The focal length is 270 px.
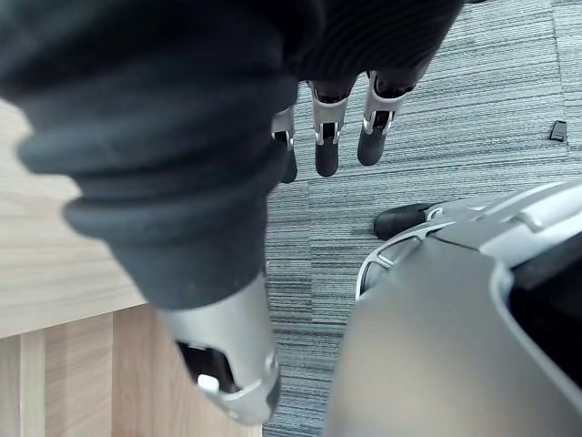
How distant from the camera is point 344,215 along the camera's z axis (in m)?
0.58

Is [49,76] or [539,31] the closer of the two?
[49,76]

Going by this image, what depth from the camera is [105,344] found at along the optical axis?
0.62m

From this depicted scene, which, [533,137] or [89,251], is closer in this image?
[89,251]

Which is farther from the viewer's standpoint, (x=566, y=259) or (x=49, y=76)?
(x=566, y=259)

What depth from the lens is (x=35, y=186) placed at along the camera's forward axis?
8.09 inches

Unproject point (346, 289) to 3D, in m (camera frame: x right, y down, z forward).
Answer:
(0.132, 0.123, 0.569)

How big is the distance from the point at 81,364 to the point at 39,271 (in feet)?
1.66

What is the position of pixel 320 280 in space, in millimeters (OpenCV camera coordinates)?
(79, 109, 587)

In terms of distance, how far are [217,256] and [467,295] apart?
0.08 meters

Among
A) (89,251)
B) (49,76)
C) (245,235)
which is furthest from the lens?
(89,251)

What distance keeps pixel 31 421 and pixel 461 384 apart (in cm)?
28.3

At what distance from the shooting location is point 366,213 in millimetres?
563

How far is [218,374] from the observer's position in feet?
0.23

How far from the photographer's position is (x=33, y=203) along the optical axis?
8.00 inches

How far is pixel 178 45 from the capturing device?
0.04 metres

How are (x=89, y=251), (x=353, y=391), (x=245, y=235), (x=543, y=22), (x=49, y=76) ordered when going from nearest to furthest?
1. (x=49, y=76)
2. (x=245, y=235)
3. (x=353, y=391)
4. (x=89, y=251)
5. (x=543, y=22)

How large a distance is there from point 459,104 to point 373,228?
0.921 feet

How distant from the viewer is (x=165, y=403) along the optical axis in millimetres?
594

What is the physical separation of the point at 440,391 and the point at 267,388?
48 millimetres

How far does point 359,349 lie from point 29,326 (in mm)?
221

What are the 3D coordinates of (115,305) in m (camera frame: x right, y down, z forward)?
(-0.150, 0.068, 0.248)

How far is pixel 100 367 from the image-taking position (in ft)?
1.99
